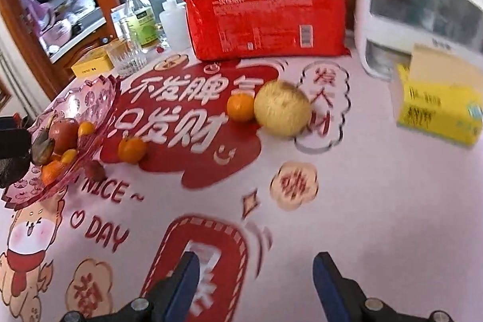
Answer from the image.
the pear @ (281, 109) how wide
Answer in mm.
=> 68mm
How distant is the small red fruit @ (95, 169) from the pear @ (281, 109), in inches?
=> 10.1in
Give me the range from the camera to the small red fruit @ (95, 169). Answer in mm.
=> 282mm
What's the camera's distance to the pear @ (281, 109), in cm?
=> 24.9cm
